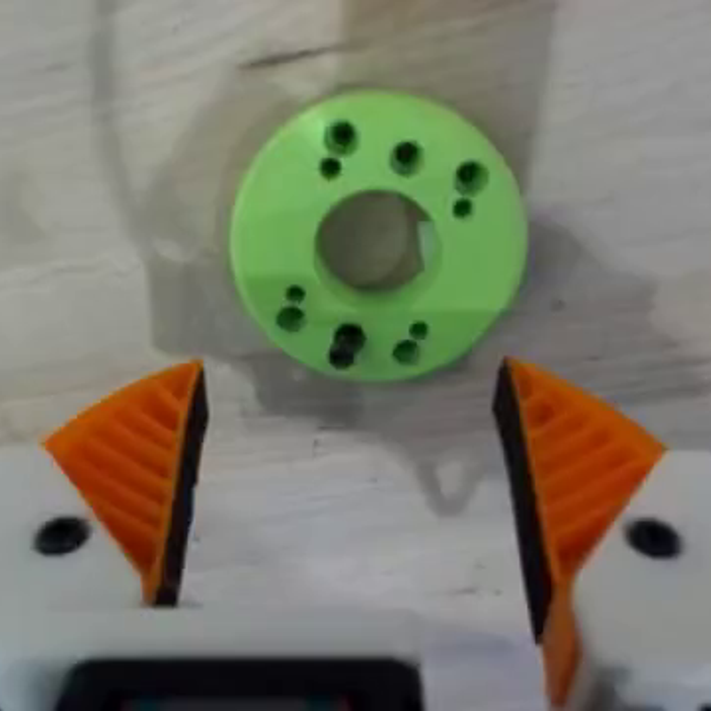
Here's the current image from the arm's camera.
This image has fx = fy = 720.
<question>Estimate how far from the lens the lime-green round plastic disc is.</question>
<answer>20.1 centimeters</answer>
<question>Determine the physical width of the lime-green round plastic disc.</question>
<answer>8.7 centimeters</answer>
